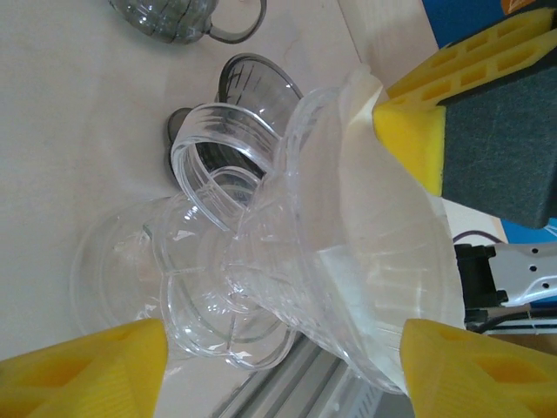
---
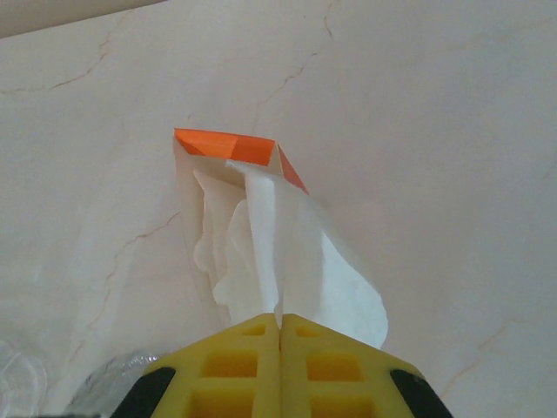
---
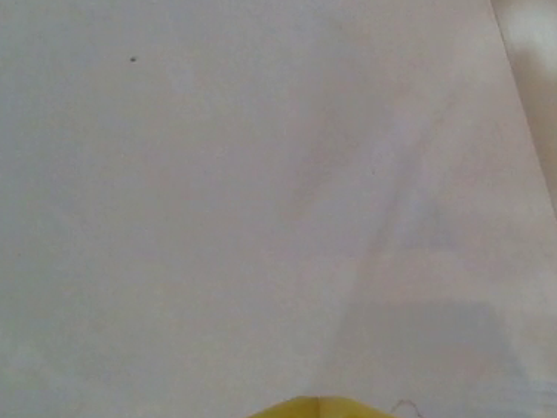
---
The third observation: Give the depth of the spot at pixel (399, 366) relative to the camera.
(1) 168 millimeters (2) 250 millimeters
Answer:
2
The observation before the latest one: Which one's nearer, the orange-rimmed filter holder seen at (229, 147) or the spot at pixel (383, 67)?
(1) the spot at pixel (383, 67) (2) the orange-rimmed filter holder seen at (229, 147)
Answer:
2
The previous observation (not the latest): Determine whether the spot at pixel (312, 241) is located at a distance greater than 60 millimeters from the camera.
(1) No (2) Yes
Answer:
2
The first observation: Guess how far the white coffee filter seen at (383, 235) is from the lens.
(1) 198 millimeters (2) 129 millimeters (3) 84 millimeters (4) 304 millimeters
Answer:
2
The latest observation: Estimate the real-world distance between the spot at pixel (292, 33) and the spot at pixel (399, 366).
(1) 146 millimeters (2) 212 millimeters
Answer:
1
